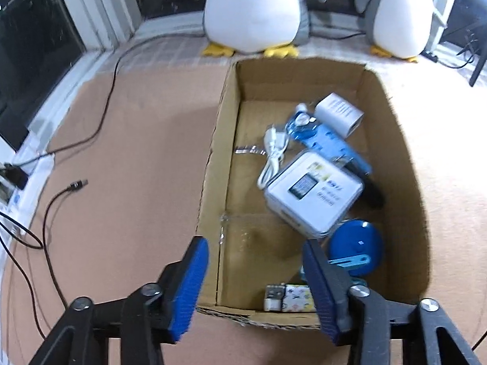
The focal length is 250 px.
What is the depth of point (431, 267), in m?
0.135
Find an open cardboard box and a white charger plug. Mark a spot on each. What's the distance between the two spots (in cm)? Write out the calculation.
Open cardboard box: at (406, 161), depth ~ 18.6 cm
White charger plug: at (338, 114), depth ~ 25.3 cm
Offset across the image ~ 7.0 cm
Depth offset = 25.3 - 18.6 = 6.7 cm
Total distance = sqrt(offset across the image**2 + depth offset**2) = sqrt(7.0**2 + 6.7**2) = 9.7 cm
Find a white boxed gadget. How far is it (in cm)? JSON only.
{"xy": [314, 191], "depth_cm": 20.9}
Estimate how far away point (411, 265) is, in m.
0.158
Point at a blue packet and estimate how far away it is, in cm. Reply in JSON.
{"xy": [330, 142], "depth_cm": 25.5}
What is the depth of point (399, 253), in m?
0.179
